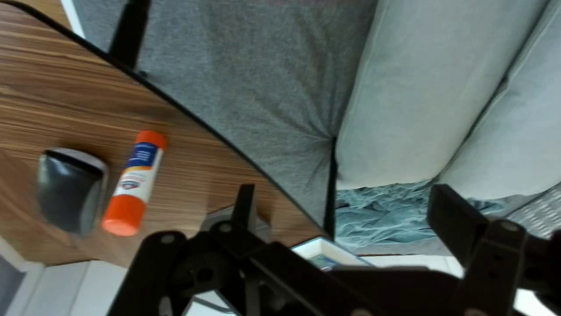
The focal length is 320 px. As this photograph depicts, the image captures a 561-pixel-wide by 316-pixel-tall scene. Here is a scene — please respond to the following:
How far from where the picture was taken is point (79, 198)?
1.236 ft

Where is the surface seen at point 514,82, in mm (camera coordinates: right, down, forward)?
(470, -157, 651)

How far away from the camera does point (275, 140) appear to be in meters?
1.008

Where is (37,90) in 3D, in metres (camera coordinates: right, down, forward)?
(-0.222, -0.063, 0.292)

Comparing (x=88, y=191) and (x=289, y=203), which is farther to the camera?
(x=289, y=203)

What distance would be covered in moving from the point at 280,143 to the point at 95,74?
0.756 metres

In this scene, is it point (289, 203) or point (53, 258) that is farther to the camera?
point (53, 258)

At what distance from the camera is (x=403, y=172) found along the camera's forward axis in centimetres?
88.9

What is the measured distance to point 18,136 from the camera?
13.48 inches

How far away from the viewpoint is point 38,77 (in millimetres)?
281

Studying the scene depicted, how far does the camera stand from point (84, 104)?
30.3cm

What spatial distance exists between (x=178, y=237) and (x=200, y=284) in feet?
0.064

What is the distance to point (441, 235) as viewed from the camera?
0.484ft

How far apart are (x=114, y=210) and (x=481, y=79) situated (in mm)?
701

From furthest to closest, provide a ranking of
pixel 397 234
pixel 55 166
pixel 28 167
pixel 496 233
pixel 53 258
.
pixel 53 258
pixel 397 234
pixel 28 167
pixel 55 166
pixel 496 233

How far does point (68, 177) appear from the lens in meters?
0.352

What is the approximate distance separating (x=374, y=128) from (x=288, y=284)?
741mm

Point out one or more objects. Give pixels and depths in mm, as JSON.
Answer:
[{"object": "teal blanket", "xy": [381, 215], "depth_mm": 1247}]
